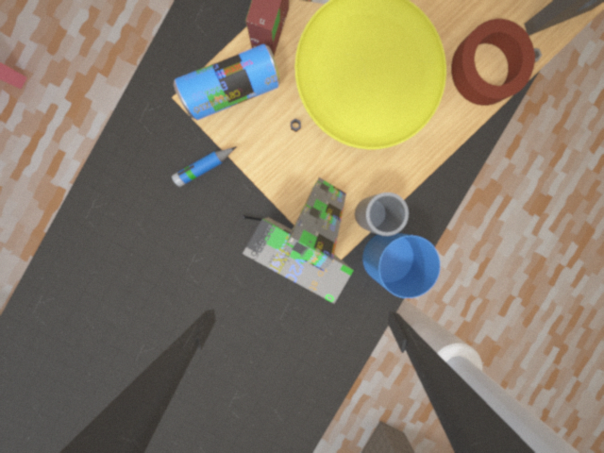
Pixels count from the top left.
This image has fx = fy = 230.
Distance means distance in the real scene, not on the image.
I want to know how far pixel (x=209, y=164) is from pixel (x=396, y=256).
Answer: 322 mm
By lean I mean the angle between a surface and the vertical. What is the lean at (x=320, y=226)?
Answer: 36°
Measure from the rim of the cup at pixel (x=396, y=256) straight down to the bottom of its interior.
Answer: 65 mm
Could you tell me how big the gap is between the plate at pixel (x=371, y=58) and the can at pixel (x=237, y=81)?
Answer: 23 mm
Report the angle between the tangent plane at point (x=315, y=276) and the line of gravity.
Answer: 90°
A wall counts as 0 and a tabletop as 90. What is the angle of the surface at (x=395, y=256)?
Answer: 90°
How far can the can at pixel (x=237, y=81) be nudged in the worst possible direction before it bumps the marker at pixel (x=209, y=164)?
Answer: 47 mm
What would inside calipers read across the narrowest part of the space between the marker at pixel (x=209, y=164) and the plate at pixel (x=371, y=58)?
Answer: 115 mm
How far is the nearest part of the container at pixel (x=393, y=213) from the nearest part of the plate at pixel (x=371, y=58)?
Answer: 69 mm
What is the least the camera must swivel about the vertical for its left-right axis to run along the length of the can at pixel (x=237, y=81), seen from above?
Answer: 23°
